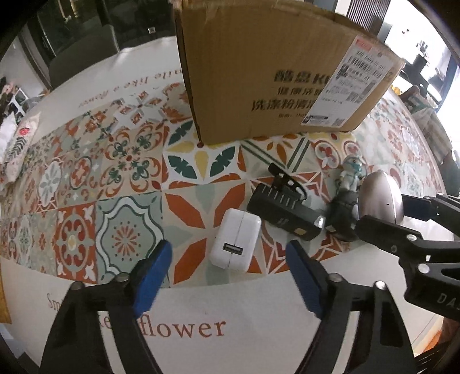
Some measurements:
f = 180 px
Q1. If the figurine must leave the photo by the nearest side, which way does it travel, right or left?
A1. right

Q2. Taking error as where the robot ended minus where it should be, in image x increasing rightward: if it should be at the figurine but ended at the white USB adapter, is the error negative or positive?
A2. negative

